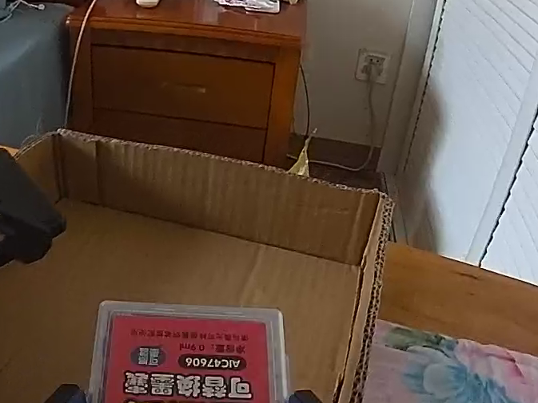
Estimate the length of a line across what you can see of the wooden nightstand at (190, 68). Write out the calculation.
True span: about 44.1 cm
Endpoints: (79, 51), (295, 84)
Apparent span = sqrt((295 - 79)^2 + (84 - 51)^2) = 219 px
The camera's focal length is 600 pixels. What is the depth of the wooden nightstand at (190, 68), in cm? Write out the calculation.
Distance from the camera = focal length * true span / apparent span = 600 * 44.1 / 219 = 120.8 cm
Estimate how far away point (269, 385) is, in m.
0.146
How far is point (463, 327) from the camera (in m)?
0.391
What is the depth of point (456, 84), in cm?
110.7
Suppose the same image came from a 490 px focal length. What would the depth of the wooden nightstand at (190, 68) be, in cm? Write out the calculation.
Distance from the camera = focal length * true span / apparent span = 490 * 44.1 / 219 = 98.7 cm
